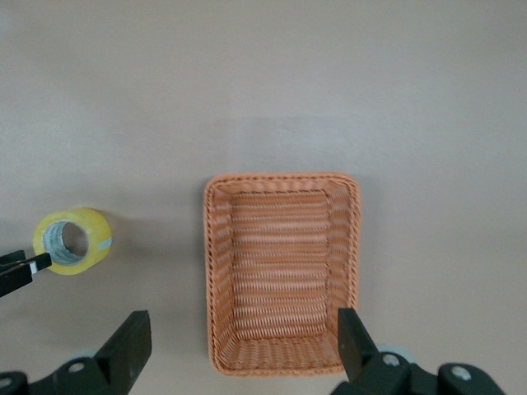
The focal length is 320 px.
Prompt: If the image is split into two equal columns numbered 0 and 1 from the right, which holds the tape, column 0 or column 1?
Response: Column 1.

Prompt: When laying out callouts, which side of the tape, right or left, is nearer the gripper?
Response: Right.

